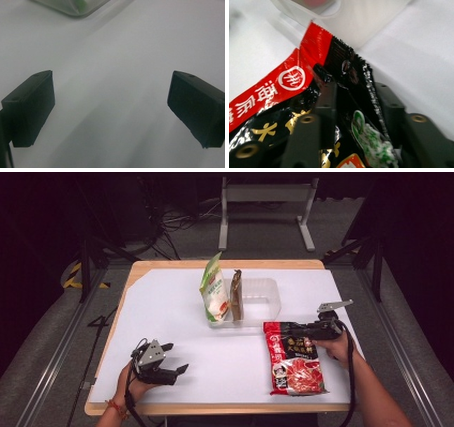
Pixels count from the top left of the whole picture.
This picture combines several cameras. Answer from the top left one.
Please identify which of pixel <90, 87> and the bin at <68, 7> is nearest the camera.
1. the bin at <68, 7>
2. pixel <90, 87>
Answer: 2.
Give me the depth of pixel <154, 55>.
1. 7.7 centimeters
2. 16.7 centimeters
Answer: 2.
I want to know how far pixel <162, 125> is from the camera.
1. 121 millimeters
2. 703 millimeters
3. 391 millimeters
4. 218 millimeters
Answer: 1.
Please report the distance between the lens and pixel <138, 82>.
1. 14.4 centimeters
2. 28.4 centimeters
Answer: 1.
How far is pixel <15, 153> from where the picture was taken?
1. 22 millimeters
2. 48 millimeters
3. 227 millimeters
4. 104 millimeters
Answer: 4.
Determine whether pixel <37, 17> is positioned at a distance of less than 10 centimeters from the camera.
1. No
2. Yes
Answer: 1.
